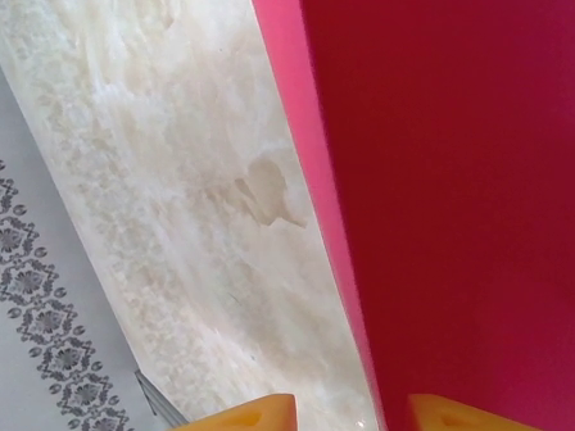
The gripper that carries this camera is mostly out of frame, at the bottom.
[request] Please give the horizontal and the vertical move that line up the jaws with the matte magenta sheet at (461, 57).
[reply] The horizontal and vertical correction to target the matte magenta sheet at (461, 57) is 2cm to the right and 6cm up.
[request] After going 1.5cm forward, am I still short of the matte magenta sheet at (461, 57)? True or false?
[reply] true
